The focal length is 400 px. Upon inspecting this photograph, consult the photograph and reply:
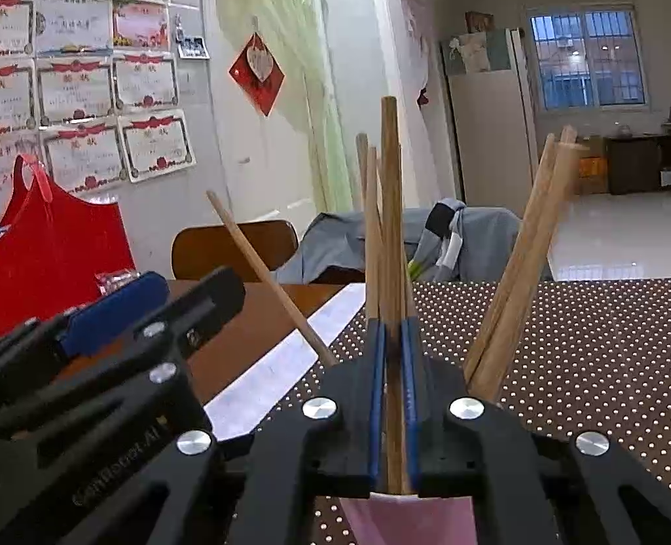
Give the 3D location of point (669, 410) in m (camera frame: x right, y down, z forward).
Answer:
(0.264, 0.124, 0.234)

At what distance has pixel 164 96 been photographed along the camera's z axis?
118.9 centimetres

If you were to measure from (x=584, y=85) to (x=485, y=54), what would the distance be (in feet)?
4.885

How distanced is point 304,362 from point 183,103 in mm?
1179

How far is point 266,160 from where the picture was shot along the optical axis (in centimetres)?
185.5

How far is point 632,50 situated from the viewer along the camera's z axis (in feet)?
9.953

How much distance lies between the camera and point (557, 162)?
0.156m

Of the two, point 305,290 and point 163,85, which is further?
point 163,85

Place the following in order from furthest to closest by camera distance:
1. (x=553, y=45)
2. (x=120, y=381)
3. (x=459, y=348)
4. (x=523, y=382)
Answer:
(x=553, y=45), (x=459, y=348), (x=523, y=382), (x=120, y=381)

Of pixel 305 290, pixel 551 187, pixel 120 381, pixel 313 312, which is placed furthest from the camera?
pixel 305 290

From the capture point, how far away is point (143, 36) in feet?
3.492

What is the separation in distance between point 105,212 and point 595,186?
4397 mm

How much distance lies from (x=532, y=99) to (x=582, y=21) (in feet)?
3.727

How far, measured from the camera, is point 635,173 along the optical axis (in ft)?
10.675

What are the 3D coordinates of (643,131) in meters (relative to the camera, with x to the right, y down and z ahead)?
(3.360, -1.489, 3.307)

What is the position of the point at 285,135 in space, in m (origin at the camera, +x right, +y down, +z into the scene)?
(-0.269, -0.699, 2.003)

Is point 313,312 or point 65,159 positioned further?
point 65,159

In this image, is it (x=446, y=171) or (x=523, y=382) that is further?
(x=446, y=171)

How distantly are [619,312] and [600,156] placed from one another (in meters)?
4.181

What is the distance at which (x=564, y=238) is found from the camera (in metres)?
2.684

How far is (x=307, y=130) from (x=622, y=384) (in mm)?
2124

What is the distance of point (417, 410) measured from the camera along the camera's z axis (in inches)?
3.27

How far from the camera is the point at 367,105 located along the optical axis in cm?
216.9
